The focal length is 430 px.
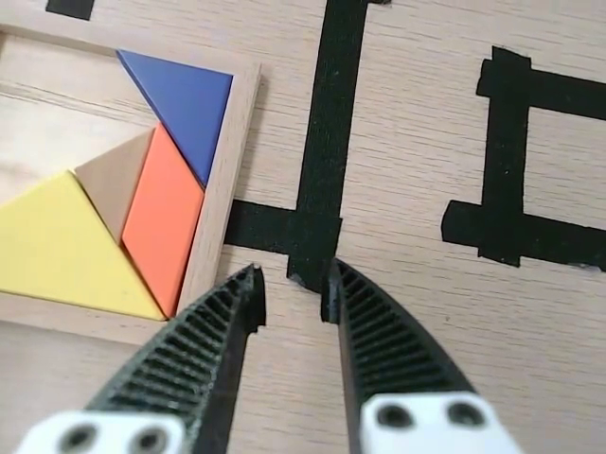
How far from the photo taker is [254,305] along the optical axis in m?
0.123

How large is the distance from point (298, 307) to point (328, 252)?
0.083 feet

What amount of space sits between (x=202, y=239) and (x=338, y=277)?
0.209ft

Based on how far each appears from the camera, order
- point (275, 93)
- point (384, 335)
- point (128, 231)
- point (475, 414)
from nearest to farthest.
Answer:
point (475, 414), point (384, 335), point (128, 231), point (275, 93)

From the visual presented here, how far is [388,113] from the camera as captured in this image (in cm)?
18.9

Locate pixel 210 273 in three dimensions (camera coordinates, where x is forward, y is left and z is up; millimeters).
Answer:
(163, 33, -20)

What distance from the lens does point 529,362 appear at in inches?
6.86

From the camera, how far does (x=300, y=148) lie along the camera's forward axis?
0.599 feet

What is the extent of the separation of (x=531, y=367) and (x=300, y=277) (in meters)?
0.100

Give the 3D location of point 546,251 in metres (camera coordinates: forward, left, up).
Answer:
(0.183, -0.106, -0.012)

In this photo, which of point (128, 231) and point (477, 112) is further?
point (477, 112)

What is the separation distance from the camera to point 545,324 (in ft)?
0.582

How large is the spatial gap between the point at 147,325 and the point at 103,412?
82mm

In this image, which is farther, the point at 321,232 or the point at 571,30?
the point at 571,30

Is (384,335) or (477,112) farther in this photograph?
(477,112)

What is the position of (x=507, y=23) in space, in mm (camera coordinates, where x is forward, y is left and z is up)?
(201, -98, 93)

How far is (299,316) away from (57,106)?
5.11 inches

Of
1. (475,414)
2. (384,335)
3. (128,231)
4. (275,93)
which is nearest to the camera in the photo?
(475,414)

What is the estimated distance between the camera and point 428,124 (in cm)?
18.9

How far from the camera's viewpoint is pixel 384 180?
0.183 metres

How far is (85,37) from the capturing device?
17.6cm

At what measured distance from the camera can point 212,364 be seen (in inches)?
3.64

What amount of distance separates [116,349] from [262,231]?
7.1cm
